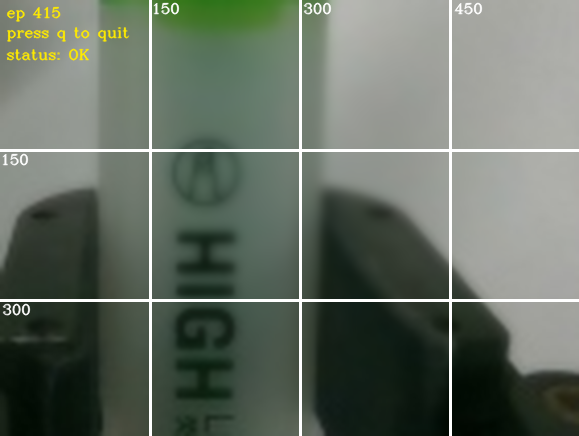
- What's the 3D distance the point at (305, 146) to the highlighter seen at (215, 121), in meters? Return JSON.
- {"result_m": 0.010}
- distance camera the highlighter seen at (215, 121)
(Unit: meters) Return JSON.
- {"result_m": 0.083}
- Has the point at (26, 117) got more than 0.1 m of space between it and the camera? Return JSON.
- {"result": true}
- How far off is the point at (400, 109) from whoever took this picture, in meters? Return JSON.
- {"result_m": 0.172}
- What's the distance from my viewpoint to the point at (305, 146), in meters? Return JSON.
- {"result_m": 0.088}
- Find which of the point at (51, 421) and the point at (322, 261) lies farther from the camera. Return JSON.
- {"result": "point at (322, 261)"}
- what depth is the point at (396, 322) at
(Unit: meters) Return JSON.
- {"result_m": 0.079}
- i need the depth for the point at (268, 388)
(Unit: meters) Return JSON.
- {"result_m": 0.090}
